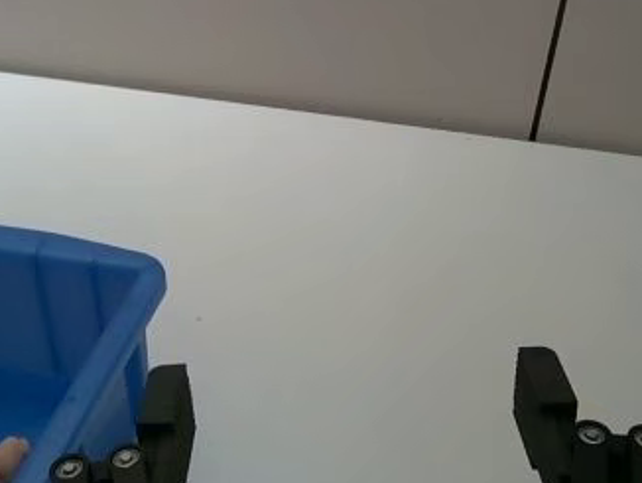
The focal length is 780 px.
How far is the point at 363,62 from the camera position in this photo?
51.7cm

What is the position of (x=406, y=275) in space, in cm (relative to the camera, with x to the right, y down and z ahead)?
(4.5, 1.7, 41.1)

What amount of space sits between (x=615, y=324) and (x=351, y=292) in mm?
133

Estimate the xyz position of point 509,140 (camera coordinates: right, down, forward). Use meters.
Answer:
(0.127, -0.068, 0.518)

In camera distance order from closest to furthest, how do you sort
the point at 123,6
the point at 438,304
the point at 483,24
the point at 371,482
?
1. the point at 371,482
2. the point at 438,304
3. the point at 483,24
4. the point at 123,6

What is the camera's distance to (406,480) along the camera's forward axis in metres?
0.315

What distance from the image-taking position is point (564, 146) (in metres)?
0.515

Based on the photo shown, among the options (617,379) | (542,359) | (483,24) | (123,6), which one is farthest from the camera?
(123,6)

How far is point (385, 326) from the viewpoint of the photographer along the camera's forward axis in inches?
15.03

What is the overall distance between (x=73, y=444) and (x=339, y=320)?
6.69 inches

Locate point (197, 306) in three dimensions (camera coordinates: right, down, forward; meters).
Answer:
(-0.060, 0.031, 0.384)

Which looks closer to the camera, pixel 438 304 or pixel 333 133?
pixel 438 304

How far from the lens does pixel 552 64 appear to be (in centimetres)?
49.3

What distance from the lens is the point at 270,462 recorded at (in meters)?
0.319

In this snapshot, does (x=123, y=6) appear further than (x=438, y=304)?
Yes

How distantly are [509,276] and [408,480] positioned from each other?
14.0cm

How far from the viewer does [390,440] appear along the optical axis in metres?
0.329

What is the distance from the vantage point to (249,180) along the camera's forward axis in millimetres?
467

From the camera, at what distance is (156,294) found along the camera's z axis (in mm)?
287

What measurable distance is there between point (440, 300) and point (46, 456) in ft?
0.726

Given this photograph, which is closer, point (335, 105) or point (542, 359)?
point (542, 359)

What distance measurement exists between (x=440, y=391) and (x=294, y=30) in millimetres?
271

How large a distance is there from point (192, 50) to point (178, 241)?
173mm
